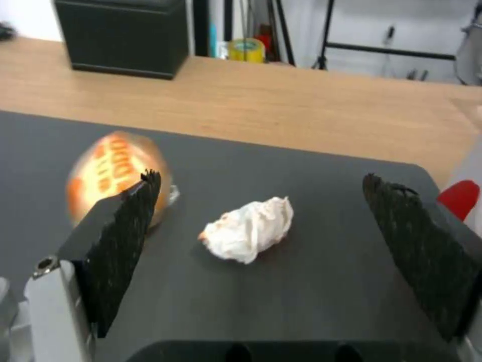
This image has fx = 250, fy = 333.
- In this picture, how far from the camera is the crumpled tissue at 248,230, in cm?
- 19.6 centimetres
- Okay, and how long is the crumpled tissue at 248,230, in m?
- 0.078 metres
